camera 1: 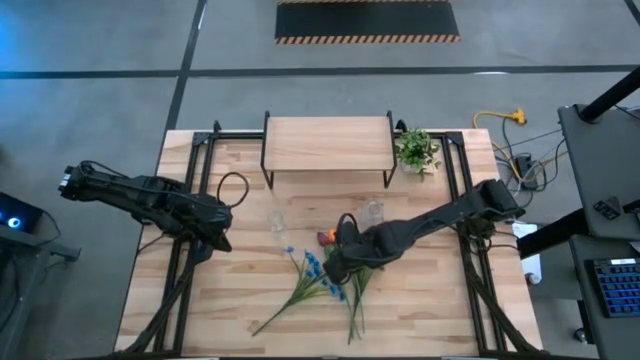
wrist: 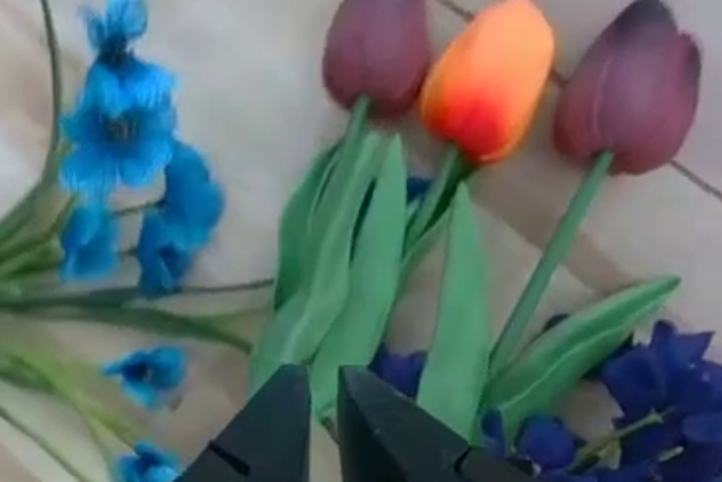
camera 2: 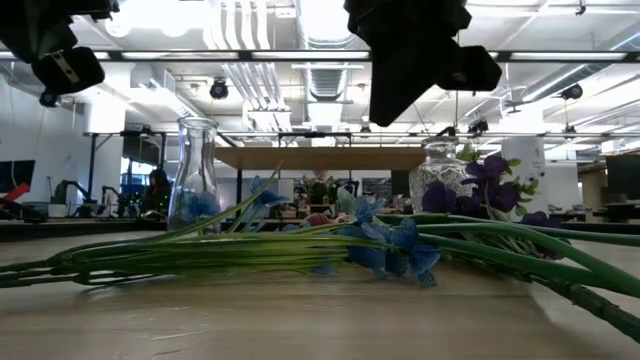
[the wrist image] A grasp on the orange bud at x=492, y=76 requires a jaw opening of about 4cm.
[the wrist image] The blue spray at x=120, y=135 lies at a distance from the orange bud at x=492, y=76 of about 11cm.
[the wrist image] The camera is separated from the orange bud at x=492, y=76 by 18cm.
